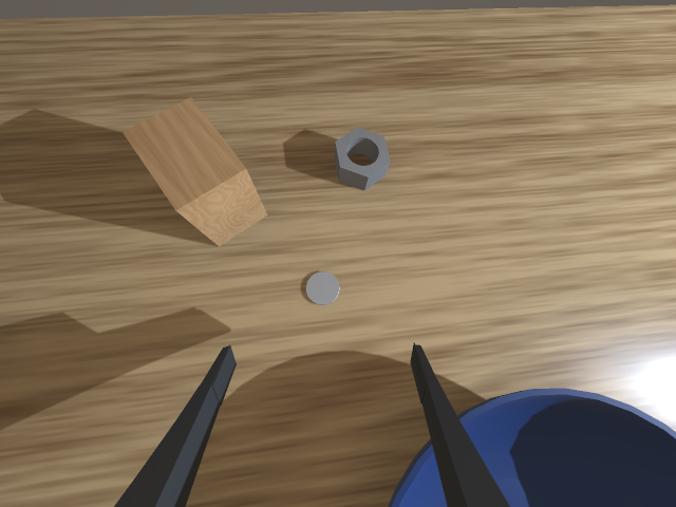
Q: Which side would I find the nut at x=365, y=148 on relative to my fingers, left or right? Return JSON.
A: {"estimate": "right"}
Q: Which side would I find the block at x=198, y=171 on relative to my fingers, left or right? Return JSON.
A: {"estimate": "left"}
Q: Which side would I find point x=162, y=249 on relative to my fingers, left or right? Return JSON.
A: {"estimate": "left"}
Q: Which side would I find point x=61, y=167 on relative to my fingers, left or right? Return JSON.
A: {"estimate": "left"}
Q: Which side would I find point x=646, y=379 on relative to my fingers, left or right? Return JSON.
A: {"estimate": "right"}
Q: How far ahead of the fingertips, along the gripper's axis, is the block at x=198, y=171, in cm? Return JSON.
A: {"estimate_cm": 5.8}
